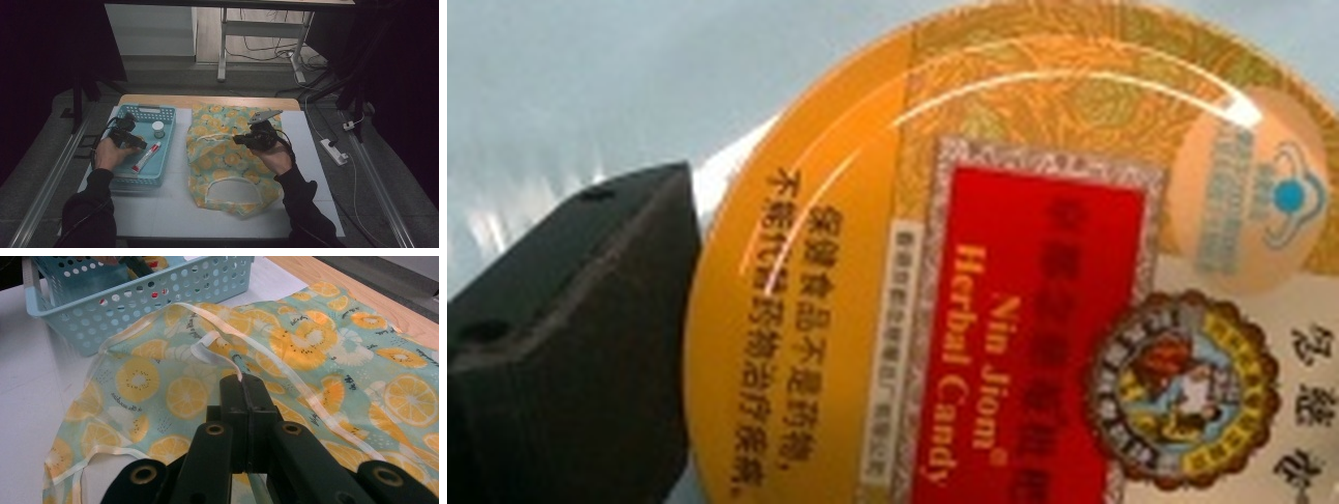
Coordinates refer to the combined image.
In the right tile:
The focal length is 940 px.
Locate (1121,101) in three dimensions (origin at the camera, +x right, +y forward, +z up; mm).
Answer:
(19, 79, 13)

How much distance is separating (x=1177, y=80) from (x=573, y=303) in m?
0.052

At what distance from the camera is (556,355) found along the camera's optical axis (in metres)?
0.069

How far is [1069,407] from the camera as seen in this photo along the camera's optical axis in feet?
0.253

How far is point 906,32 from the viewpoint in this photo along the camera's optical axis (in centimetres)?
8.0

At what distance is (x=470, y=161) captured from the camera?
0.118m

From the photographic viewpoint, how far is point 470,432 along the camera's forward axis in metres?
0.066

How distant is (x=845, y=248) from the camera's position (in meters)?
0.080

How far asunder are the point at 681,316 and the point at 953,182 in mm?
29

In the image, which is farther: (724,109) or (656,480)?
(724,109)

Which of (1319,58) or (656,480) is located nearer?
(656,480)

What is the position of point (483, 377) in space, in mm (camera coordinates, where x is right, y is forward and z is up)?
(-27, 64, -8)

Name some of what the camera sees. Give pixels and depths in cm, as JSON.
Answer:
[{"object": "round yellow candy tin", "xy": [1017, 139], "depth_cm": 7.9}]

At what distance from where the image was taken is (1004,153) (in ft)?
0.259

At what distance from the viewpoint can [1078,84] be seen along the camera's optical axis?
0.259 ft

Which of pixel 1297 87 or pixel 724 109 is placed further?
pixel 724 109

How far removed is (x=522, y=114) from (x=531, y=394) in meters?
0.061

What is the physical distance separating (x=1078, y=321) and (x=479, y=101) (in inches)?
3.15
